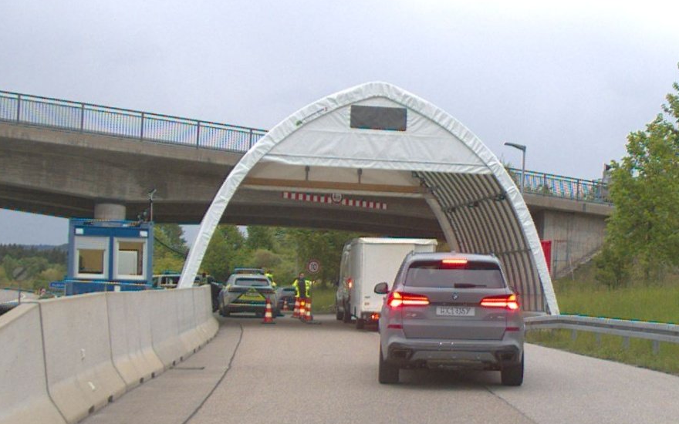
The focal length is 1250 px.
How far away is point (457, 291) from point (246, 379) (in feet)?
12.3

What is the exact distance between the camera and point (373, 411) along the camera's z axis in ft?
44.5

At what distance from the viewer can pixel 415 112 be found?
35.7m

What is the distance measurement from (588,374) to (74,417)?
9456mm

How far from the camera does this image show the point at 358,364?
2120cm

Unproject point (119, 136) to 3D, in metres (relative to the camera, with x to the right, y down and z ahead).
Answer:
(-9.15, -2.99, 53.70)

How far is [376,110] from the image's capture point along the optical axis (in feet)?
116

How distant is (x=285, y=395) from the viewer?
50.8 ft

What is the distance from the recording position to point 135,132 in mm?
51206

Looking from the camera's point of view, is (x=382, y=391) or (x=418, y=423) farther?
(x=382, y=391)

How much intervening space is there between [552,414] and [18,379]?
229 inches

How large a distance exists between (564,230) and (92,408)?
2148 inches

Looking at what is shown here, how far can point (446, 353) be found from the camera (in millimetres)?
15744

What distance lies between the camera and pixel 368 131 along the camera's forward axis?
3549 cm

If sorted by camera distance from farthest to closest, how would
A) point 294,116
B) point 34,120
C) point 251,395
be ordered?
1. point 34,120
2. point 294,116
3. point 251,395

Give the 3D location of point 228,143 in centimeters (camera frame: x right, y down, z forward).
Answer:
(-465, -273, 5358)

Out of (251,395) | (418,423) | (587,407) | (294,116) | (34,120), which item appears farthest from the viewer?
(34,120)

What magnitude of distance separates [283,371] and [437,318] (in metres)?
4.30

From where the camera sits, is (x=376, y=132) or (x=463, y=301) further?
(x=376, y=132)

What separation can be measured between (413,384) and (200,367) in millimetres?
4594

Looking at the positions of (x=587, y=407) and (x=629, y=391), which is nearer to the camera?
(x=587, y=407)

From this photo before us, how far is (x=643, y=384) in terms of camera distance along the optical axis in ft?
57.7

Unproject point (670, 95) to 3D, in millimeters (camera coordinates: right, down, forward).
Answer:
(14323, -4827, 53311)
